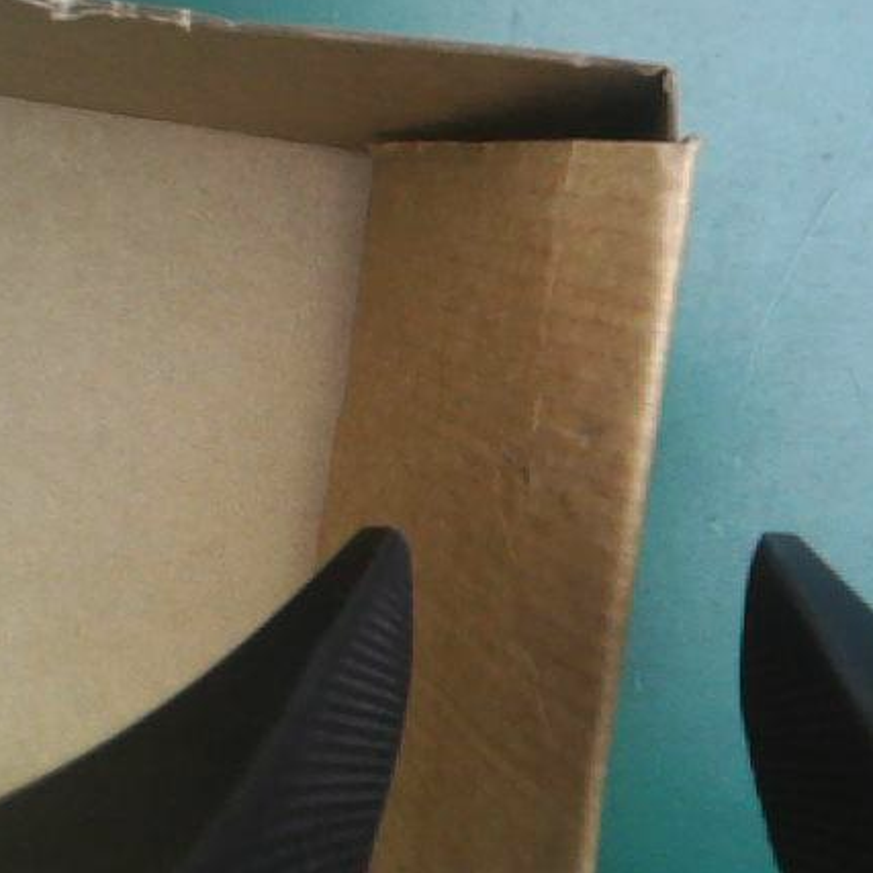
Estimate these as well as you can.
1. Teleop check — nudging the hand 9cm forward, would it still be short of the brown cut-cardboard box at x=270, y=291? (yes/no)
Yes.
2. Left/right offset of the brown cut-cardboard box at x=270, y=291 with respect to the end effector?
Approximately 7.1cm left.
